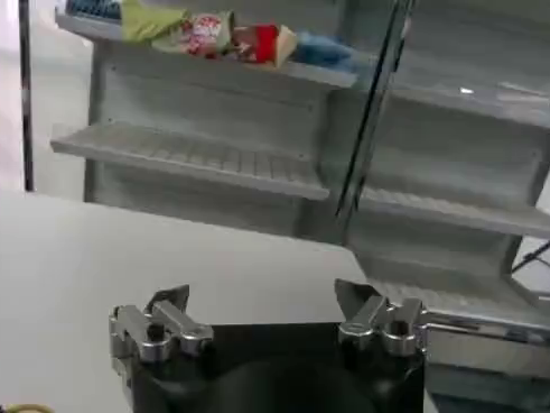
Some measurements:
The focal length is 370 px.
Question: Looking at this photo, what's the depth of pixel (248,38), in m?
Answer: 1.05

Question: If I'm looking through this camera, how far away is pixel (311,194), in m?
Answer: 1.23

Question: Please tell me the depth of pixel (73,136) as seen from the camera. Give it in m.
Answer: 1.22

Question: Is the gap between the camera and pixel (194,200) smaller than 1.1 meters? Yes or no?
Answer: No.

Question: Pixel (221,39) and pixel (528,303): which is further from the camera?
Answer: pixel (528,303)

Question: Estimate how far from the lens pixel (165,39) is. Give it in m.
Answer: 1.04

Question: Estimate the true distance between pixel (248,38) and pixel (73,136). Give it in m.
Answer: 0.67

